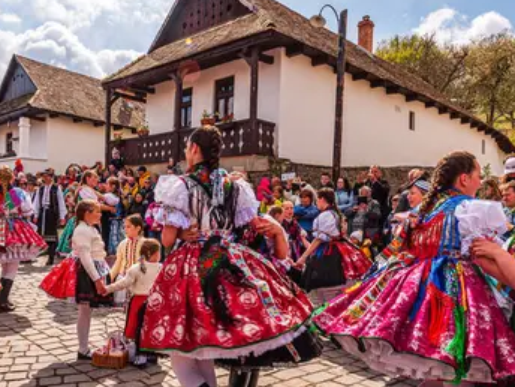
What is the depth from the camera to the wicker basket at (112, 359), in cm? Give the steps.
Edges: (91, 359), (128, 360)
True size across the view: about 36.1 cm
Apparent size = sqrt((128 - 91)^2 + (360 - 359)^2) = 37 px
Focal length: about 470 px
Depth = focal length * true size / apparent size = 470 * 36.1 / 37 = 458.6 cm
